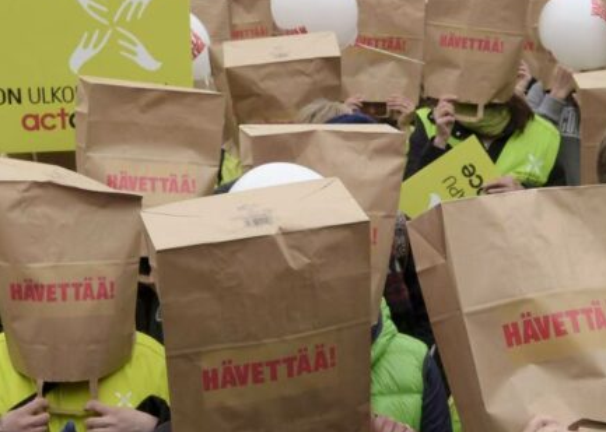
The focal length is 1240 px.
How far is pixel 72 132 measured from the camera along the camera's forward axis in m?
4.28

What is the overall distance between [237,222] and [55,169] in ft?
3.34

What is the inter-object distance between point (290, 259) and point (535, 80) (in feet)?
14.8

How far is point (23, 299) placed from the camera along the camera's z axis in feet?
9.52

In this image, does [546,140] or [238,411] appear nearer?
[238,411]

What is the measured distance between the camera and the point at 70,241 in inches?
114

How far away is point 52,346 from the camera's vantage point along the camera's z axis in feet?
9.60

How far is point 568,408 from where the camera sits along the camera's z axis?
85.1 inches

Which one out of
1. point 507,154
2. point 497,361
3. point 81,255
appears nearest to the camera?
point 497,361

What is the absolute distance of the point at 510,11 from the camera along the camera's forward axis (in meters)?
5.33

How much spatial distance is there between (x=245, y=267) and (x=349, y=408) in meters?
0.38

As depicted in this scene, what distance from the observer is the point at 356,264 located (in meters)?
2.25

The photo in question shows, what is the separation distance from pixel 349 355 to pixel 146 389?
0.92 meters

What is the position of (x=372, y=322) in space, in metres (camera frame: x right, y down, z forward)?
(0.15, 0.23, 2.65)

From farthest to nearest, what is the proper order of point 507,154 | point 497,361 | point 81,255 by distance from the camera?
point 507,154, point 81,255, point 497,361

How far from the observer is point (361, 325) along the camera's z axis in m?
2.29

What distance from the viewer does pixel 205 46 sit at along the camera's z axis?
559cm

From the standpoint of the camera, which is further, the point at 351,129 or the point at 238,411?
the point at 351,129

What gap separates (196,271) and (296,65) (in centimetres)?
234

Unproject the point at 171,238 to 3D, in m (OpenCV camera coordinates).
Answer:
(-0.23, 0.04, 2.14)

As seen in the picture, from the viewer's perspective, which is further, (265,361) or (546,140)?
(546,140)

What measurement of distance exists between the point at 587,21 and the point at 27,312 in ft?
10.6

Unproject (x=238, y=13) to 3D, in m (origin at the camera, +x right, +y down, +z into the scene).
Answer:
(-0.37, -1.16, 7.07)
